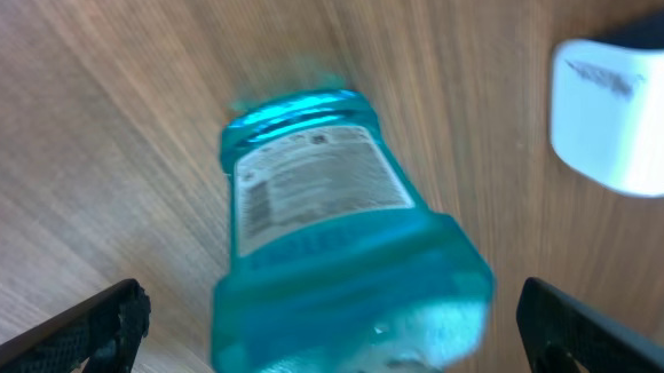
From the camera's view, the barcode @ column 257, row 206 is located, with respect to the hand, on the left.
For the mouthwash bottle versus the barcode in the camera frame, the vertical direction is down.
